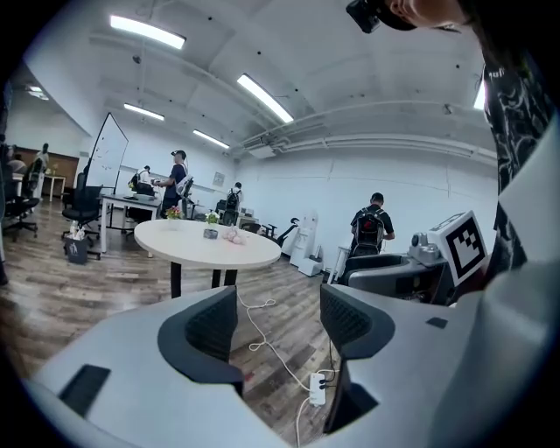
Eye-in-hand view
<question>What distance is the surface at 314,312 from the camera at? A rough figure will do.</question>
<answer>142 cm</answer>
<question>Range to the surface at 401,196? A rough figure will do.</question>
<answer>204 cm</answer>
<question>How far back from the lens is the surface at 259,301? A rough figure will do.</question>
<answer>142 cm</answer>
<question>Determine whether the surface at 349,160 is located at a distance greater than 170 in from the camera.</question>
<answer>No</answer>
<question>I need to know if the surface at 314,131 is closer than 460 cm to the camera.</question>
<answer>Yes</answer>
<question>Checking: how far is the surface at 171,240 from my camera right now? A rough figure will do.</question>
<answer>55 cm</answer>
